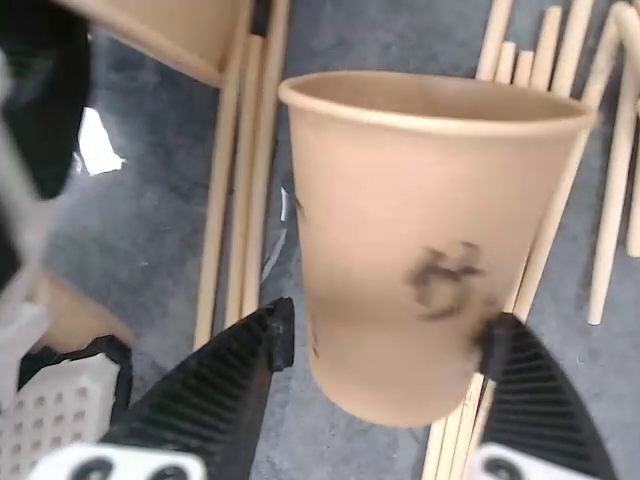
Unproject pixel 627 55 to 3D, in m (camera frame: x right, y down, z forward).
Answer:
(0.102, -0.058, 0.147)

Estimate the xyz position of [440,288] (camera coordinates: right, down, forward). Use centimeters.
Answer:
(2.9, 1.3, 10.6)

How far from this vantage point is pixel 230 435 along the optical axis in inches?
3.34

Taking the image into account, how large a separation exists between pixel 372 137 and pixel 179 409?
6.5 centimetres

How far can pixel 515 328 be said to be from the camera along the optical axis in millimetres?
115

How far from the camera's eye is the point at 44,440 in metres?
0.181

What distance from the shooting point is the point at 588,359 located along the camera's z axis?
18.2 cm

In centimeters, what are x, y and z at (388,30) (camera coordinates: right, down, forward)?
(2.4, -6.6, 14.8)

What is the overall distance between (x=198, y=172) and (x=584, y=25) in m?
0.135

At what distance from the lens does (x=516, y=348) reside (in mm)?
106

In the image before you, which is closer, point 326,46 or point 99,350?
point 326,46

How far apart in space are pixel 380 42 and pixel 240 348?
0.348 ft

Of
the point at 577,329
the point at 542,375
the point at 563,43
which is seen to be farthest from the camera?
the point at 577,329

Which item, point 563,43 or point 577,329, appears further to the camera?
point 577,329

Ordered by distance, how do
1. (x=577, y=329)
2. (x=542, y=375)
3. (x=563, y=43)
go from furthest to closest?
1. (x=577, y=329)
2. (x=563, y=43)
3. (x=542, y=375)

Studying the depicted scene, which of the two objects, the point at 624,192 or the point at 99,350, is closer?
the point at 624,192

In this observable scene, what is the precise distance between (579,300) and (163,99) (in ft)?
0.558

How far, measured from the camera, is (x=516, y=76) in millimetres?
149

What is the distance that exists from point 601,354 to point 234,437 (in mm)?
161

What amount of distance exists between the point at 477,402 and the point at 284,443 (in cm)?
8.5

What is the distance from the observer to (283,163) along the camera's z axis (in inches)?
6.39

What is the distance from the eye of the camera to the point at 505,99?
0.125 meters

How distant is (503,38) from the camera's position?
0.481 feet
